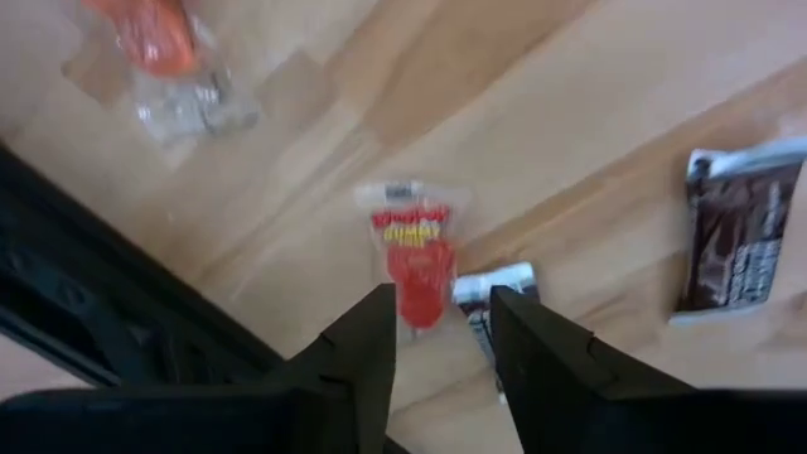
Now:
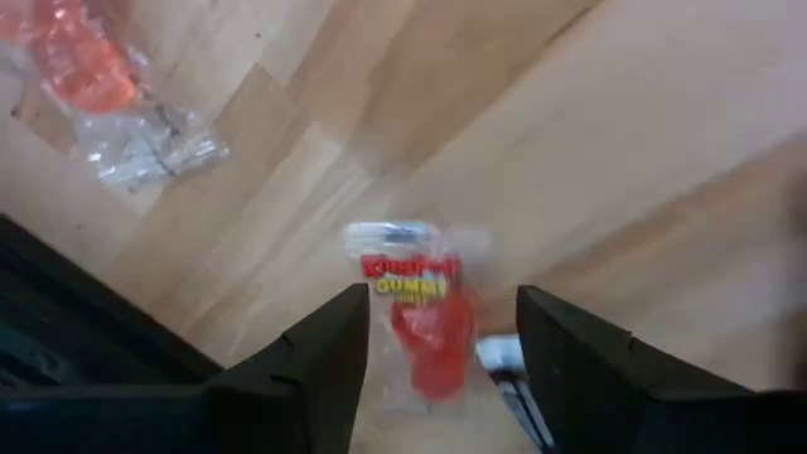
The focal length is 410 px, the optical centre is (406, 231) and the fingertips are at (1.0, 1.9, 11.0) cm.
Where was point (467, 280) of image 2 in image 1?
[452, 229]
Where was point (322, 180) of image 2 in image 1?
[340, 144]
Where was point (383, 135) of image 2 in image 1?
[395, 111]
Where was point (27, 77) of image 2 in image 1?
[93, 35]
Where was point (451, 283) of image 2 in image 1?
[440, 231]
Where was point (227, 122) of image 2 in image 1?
[267, 93]
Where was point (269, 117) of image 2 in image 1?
[303, 91]
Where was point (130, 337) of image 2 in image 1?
[145, 279]
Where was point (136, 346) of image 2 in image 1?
[151, 287]
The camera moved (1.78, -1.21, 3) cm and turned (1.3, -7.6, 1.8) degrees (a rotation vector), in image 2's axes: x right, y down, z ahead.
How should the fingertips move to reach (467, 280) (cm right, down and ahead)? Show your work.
Match in image 1: (452, 229)
Lens distortion: small
Without the rotation = (452, 229) rotated by (-1.3, 7.6, -1.8) degrees = (508, 236)
Shift in y = 236 − 280 = -44 px
Pixels from centre = 236 − 231 = 5 px
Depth = (focal length × move down − pixels from centre × move ahead) ÷ shift = (410 × (-1.21) − 5 × 3) ÷ (-44) = (-496.1 − 15) ÷ (-44) = -511.1 ÷ (-44) = 11.6 cm
Right of the camera = (x − centre x) × depth ÷ focal length = (467 − 406) × 11.6 ÷ 410 = 1.7 cm
Down from the camera = (y − centre y) × depth ÷ focal length = (280 − 231) × 11.6 ÷ 410 = 1.4 cm
From the fingertips = (right, down, depth) − fingertips = (1.7, 1.4, 11.6) − (1.0, 1.9, 11.0) = (0.7, -0.5, 0.6) cm
Between the fingers? maybe
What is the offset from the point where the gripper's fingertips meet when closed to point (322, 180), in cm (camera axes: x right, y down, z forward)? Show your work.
Match in image 1: (340, 144)
Lens distortion: small
Without the rotation = (340, 144) rotated by (-1.3, 7.6, -1.8) degrees = (393, 156)
Shift in x = 393 − 322 = 71 px
Pixels from centre = 393 − 406 = -13 px
Depth = (focal length × move right − pixels from centre × move ahead) ÷ shift = (410 × 1.78 − (-13) × 3) ÷ 71 = (729.8 − (-39)) ÷ 71 = 768.8 ÷ 71 = 10.8 cm
Right of the camera = (x − centre x) × depth ÷ focal length = (322 − 406) × 10.8 ÷ 410 = -2.2 cm
Down from the camera = (y − centre y) × depth ÷ focal length = (180 − 231) × 10.8 ÷ 410 = -1.3 cm
From the fingertips = (right, down, depth) − fingertips = (-2.2, -1.3, 10.8) − (1.0, 1.9, 11.0) = (-3.2, -3.2, -0.2) cm
Between the fingers? no
